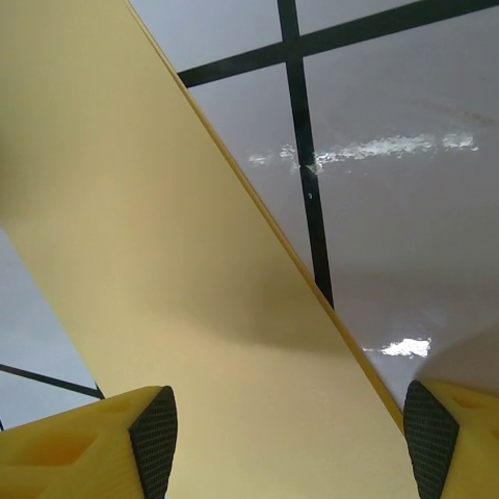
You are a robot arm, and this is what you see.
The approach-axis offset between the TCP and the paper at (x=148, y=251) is 1.6 in.
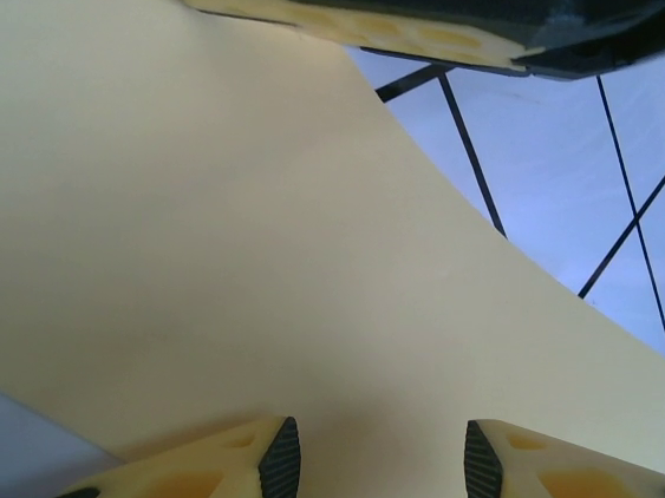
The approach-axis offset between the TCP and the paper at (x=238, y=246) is 0.7 in.
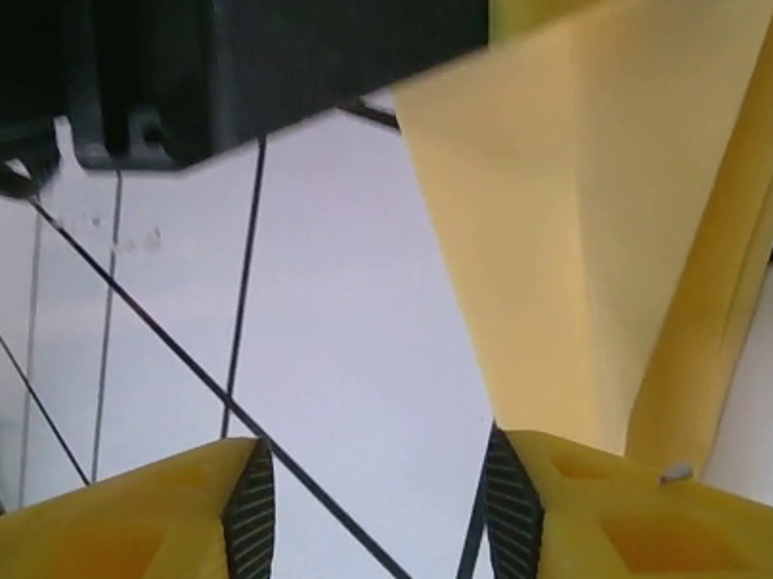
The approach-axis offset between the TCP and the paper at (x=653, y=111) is 1.9 in.
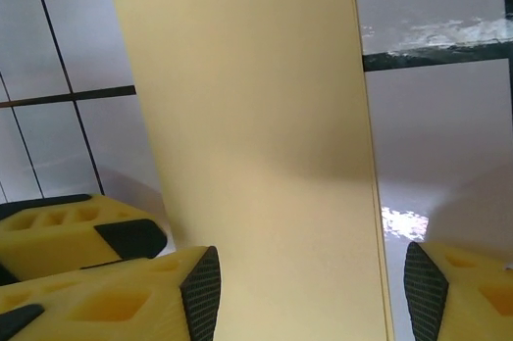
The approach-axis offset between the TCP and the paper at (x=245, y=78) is 1.7 in.
